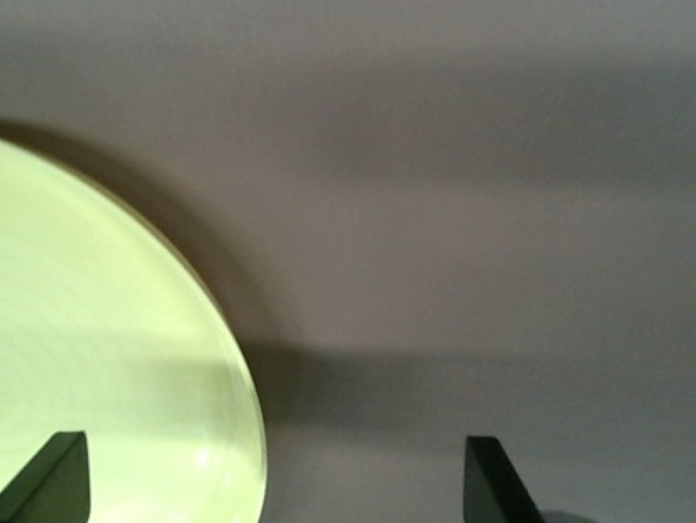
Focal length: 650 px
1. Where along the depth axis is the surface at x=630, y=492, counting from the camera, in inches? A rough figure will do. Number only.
8
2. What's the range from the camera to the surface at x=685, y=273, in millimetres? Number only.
173
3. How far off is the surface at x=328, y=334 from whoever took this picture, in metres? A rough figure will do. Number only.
0.18
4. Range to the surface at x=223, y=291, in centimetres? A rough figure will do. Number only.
18
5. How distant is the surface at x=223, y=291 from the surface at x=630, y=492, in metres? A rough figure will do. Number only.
0.14
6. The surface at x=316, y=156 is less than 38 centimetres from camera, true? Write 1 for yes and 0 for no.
1
